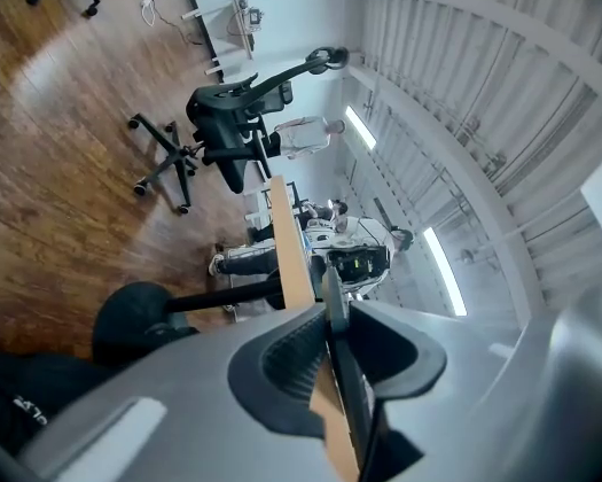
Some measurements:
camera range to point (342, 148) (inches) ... 170
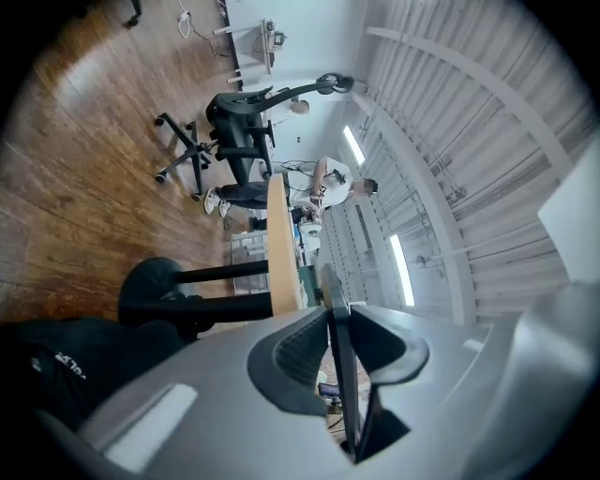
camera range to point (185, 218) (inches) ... 34
